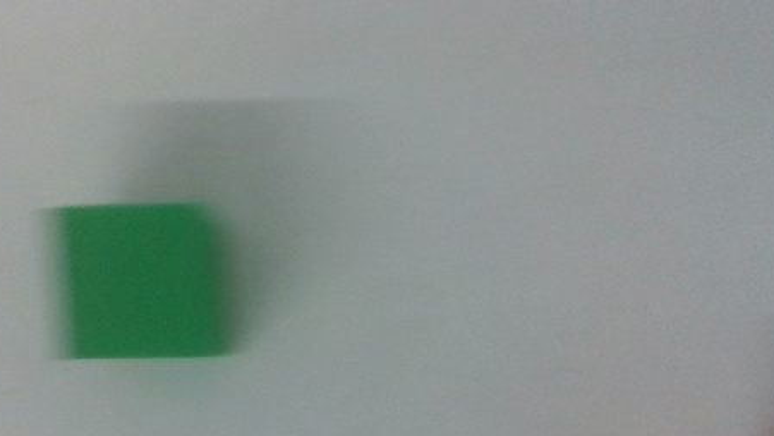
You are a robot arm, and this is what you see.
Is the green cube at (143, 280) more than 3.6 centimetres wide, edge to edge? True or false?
true
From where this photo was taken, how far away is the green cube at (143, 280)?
about 24.0 centimetres
